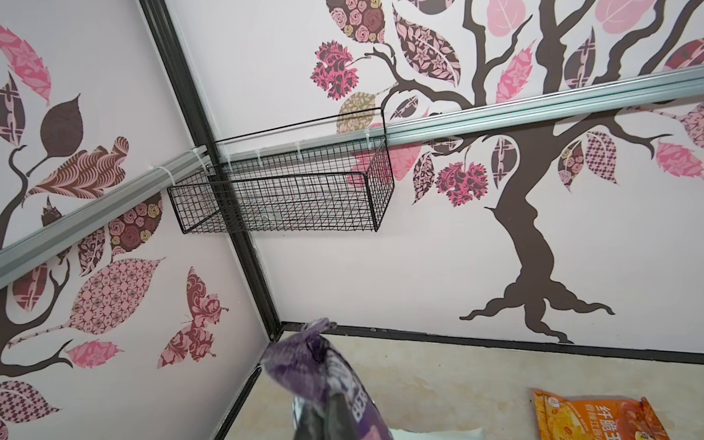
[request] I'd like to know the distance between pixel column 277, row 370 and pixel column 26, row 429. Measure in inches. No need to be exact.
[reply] 21
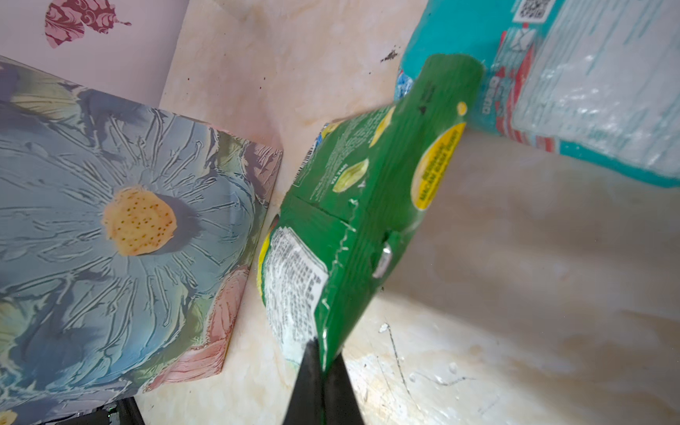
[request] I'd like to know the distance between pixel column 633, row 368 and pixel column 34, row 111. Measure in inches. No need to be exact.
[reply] 11
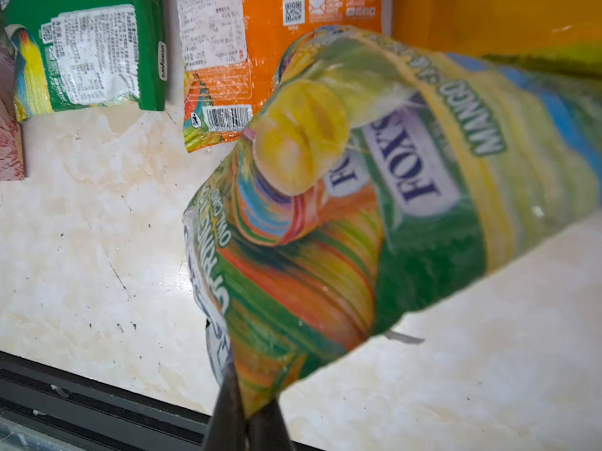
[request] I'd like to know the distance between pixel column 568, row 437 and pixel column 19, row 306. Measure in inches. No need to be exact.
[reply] 16
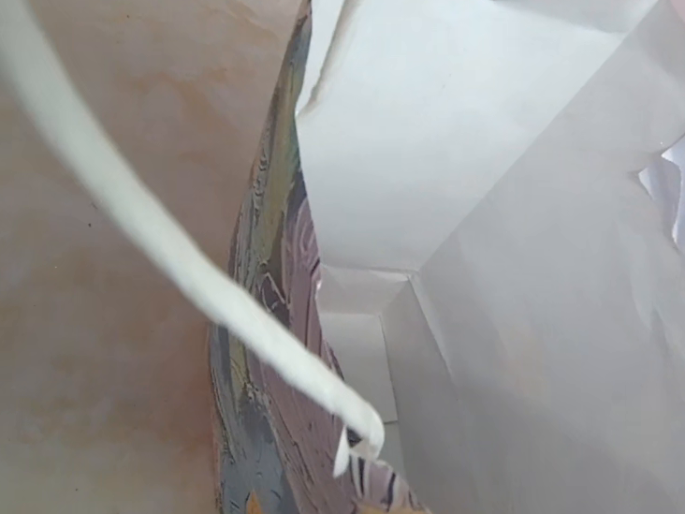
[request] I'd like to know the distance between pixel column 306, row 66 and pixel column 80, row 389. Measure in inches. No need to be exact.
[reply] 10
